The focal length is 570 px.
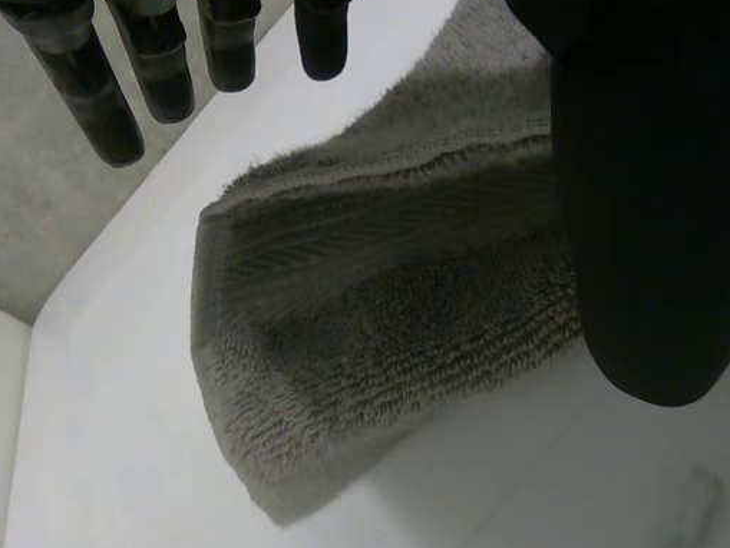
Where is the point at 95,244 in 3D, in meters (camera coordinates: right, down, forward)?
(-0.278, -0.030, 0.569)

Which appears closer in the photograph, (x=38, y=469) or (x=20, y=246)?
(x=38, y=469)

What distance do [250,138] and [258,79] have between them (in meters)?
0.091

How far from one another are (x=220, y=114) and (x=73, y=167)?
157 millimetres

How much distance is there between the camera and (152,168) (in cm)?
58.7

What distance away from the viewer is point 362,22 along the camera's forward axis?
46.6 centimetres

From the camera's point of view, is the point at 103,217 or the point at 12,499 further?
the point at 103,217

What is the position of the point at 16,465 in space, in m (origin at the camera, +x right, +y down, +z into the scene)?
(-0.244, 0.134, 0.378)

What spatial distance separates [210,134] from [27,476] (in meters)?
0.338

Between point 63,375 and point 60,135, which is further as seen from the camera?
point 60,135

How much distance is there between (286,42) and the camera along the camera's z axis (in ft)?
1.797

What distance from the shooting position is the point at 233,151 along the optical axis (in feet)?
1.623

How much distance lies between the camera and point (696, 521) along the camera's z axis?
4.21 inches

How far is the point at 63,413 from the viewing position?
0.376m

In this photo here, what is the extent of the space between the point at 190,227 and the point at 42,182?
0.663 feet

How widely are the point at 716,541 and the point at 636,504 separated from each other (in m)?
0.015

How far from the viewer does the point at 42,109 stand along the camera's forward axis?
525 millimetres

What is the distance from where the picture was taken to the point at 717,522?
0.344ft

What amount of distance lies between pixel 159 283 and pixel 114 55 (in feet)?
0.850

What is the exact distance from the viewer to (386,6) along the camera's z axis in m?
0.450

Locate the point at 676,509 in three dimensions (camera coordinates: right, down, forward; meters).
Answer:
(0.061, 0.046, 0.110)
